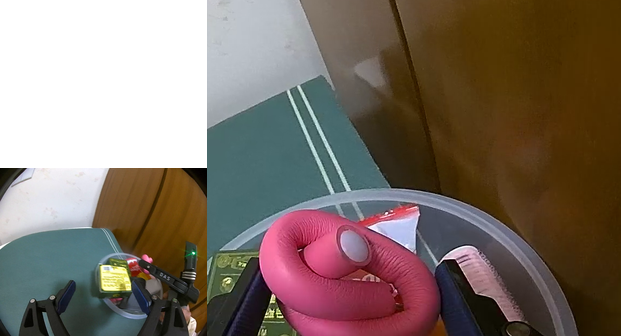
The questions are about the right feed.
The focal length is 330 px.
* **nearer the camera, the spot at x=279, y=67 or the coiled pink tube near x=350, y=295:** The coiled pink tube near x=350, y=295
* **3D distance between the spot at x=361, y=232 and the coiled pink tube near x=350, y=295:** 22 millimetres
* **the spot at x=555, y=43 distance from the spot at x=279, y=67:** 560 millimetres
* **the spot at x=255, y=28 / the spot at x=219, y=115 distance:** 177 millimetres
